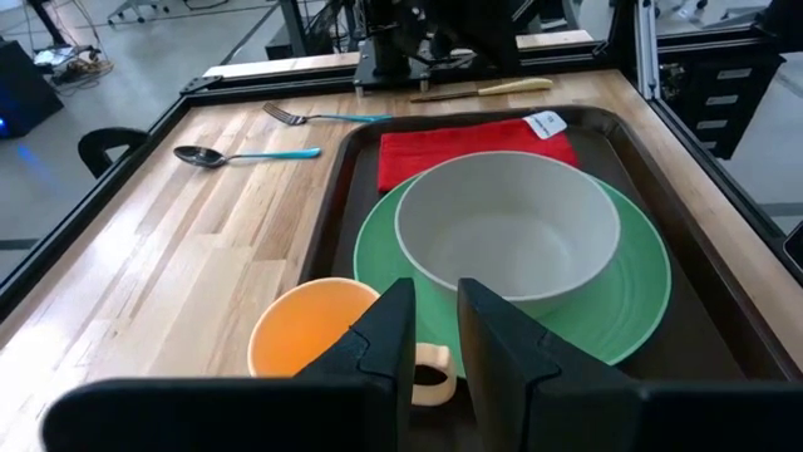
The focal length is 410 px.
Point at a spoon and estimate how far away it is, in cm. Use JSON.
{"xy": [198, 156], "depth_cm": 55.2}
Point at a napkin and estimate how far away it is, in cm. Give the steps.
Location: (414, 151)
Edge pixels: (379, 163), (567, 138)
Apparent size = √((567 − 379)² + (163 − 138)²) = 190 px
Physical size ≈ 22.8 cm
Distance from the camera = focal length × physical size ÷ apparent size = 410 × 22.8 ÷ 190 = 49.2 cm
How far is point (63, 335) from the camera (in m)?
0.368
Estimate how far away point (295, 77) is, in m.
0.721
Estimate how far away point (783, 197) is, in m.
1.538
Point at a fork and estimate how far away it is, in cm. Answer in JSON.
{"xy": [294, 119], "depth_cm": 63.0}
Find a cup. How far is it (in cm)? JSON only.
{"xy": [303, 324], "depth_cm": 26.4}
